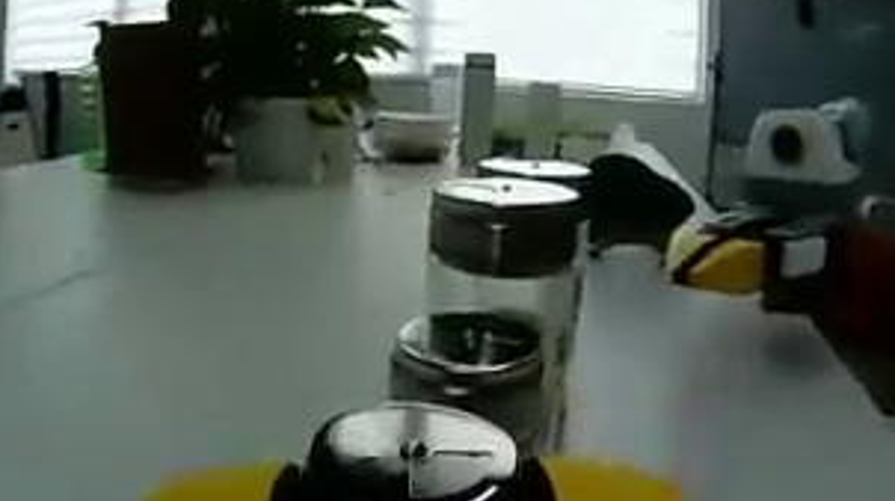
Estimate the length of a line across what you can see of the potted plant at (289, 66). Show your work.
True size ≈ 31.0 cm
Edges: (208, 96), (389, 29)
Apparent size = √((389 − 208)² + (96 − 29)²) = 193 px
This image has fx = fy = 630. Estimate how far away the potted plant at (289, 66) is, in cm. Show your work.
Distance from the camera = focal length × true size ÷ apparent size = 630 × 31.0 ÷ 193 = 101.2 cm
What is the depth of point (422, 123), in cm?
126.8
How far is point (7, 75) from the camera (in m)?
3.517
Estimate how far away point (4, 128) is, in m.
2.611
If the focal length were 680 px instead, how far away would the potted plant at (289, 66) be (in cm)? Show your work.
Distance from the camera = focal length × true size ÷ apparent size = 680 × 31.0 ÷ 193 = 109.2 cm
